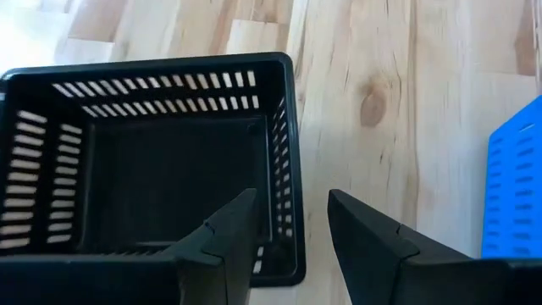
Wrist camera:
(1) To set a cup down right next to the black basket at (140,140), which side of the image should it go on, left or right?
Solution: Left.
(2) Suppose a robot must pull the black basket at (140,140), not push it, so it ends up further off-centre in the image. Which side of the black basket at (140,140) should the gripper hold, left or right?
Solution: Left.
